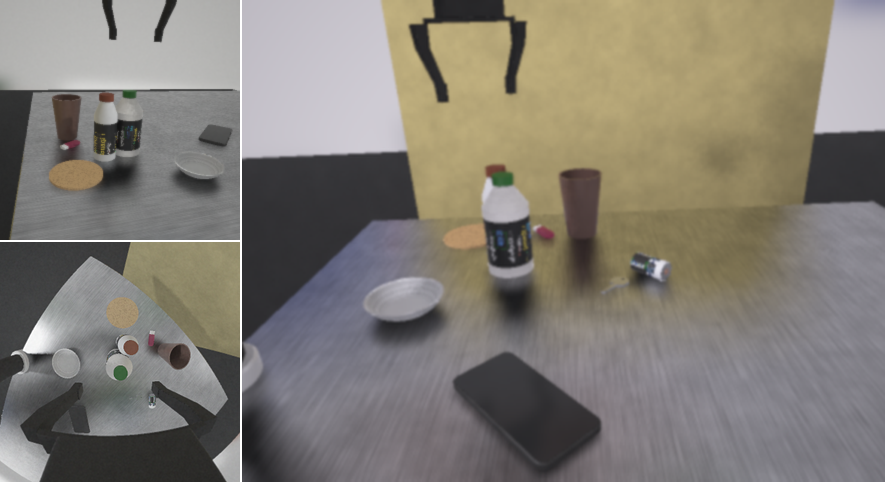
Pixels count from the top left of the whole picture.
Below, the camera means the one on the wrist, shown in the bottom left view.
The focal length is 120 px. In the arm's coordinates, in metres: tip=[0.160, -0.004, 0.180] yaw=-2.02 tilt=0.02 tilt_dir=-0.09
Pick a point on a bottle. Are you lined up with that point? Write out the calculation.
Bottle: pixel (118, 362)
Going straight down, the gripper lands at: (114, 362)
Offset right in the image ≈ 0.008 m
Offset up in the image ≈ -0.001 m
Image right, in the arm's axes = (cos(yaw), sin(yaw)) = (cos(-2.02), sin(-2.02)) = (-0.434, -0.901)
Image up, in the arm's axes = (-sin(yaw), cos(yaw)) = (0.901, -0.434)
Move = offset right × image right + offset up × image up = 0.008 × (-0.434, -0.901) + (-0.001) × (0.901, -0.434) = (-0.004, -0.007) m
Goal = tip + move = (0.160, -0.004) + (-0.004, -0.007) = (0.156, -0.011) m
Distance to move = √((-0.004)² + (-0.007)²) = 0.008 m
Lined up (within 0.02 m)? 0.008 < 0.02, so yes
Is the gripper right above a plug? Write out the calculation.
Plug: pixel (151, 338)
Going straight down, the gripper lands at: (114, 362)
Offset right in the image ≈ 0.118 m
Offset up in the image ≈ 0.048 m
Image right, in the arm's axes = (cos(yaw), sin(yaw)) = (cos(-2.02), sin(-2.02)) = (-0.434, -0.901)
Image up, in the arm's axes = (-sin(yaw), cos(yaw)) = (0.901, -0.434)
Move = offset right × image right + offset up × image up = 0.118 × (-0.434, -0.901) + 0.048 × (0.901, -0.434) = (-0.008, -0.127) m
Goal = tip + move = (0.160, -0.004) + (-0.008, -0.127) = (0.152, -0.131) m
Distance to move = √((-0.008)² + (-0.127)²) = 0.127 m
Lined up (within 0.02 m)? 0.127 ≥ 0.02, so no
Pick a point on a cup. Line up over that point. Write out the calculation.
Cup: pixel (176, 354)
Going straight down, the gripper lands at: (114, 362)
Offset right in the image ≈ 0.197 m
Offset up in the image ≈ 0.002 m
Image right, in the arm's axes = (cos(yaw), sin(yaw)) = (cos(-2.02), sin(-2.02)) = (-0.434, -0.901)
Image up, in the arm's axes = (-sin(yaw), cos(yaw)) = (0.901, -0.434)
Move = offset right × image right + offset up × image up = 0.197 × (-0.434, -0.901) + 0.002 × (0.901, -0.434) = (-0.084, -0.178) m
Goal = tip + move = (0.160, -0.004) + (-0.084, -0.178) = (0.076, -0.182) m
Distance to move = √((-0.084)² + (-0.178)²) = 0.197 m
Lined up to begin with (within 0.02 m)? 0.197 ≥ 0.02, so no
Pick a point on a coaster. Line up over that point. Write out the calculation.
Coaster: pixel (122, 312)
Going straight down, the gripper lands at: (114, 362)
Offset right in the image ≈ 0.029 m
Offset up in the image ≈ 0.125 m
Image right, in the arm's axes = (cos(yaw), sin(yaw)) = (cos(-2.02), sin(-2.02)) = (-0.434, -0.901)
Image up, in the arm's axes = (-sin(yaw), cos(yaw)) = (0.901, -0.434)
Move = offset right × image right + offset up × image up = 0.029 × (-0.434, -0.901) + 0.125 × (0.901, -0.434) = (0.100, -0.080) m
Goal = tip + move = (0.160, -0.004) + (0.100, -0.080) = (0.260, -0.084) m
Distance to move = √(0.100² + (-0.080)²) = 0.128 m
Lined up to begin with (within 0.02 m)? 0.128 ≥ 0.02, so no
